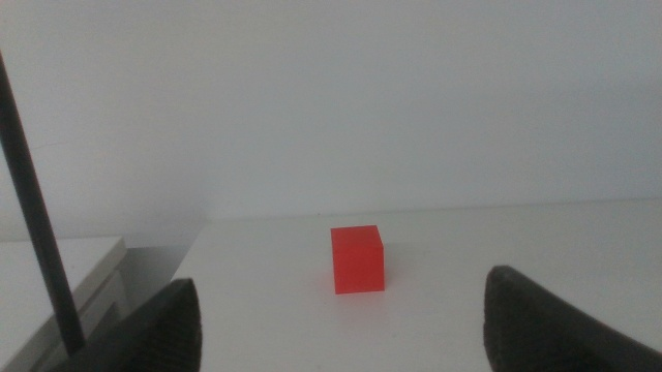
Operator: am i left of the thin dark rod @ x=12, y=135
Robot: no
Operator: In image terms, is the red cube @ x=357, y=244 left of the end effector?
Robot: no
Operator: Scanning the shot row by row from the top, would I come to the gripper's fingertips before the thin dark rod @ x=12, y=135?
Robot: no
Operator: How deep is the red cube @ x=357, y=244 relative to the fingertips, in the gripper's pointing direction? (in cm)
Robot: 31.4 cm
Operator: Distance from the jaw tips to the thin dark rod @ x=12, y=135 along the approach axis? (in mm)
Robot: 279 mm
